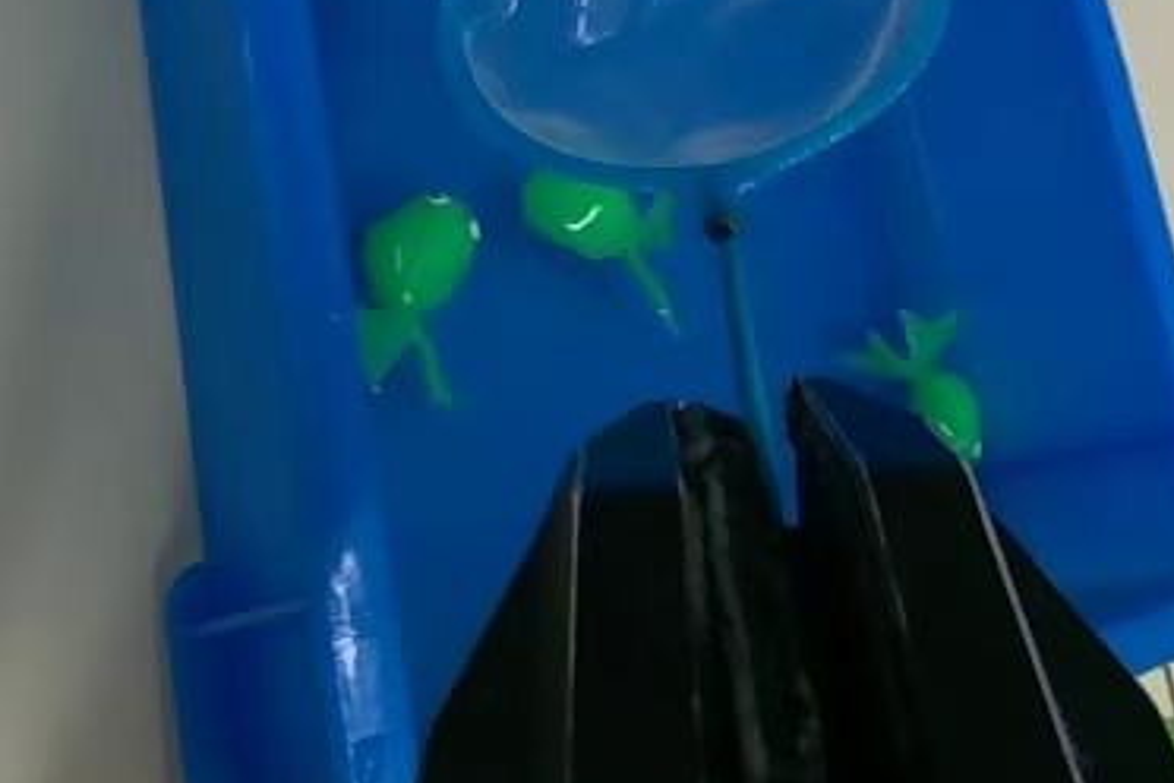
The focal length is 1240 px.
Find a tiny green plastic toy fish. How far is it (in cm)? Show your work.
Location: (408, 266)
Opposite edges: (398, 365), (430, 198)
Size in pixels = √((430 − 398)² + (365 − 198)²) = 170 px
Physical size ≈ 3.2 cm
Distance = focal length × physical size ÷ size in pixels = 1240 × 3.2 ÷ 170 = 23.3 cm
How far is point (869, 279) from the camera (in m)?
0.295
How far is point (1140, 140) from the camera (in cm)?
26.1
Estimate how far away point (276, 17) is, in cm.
17.6
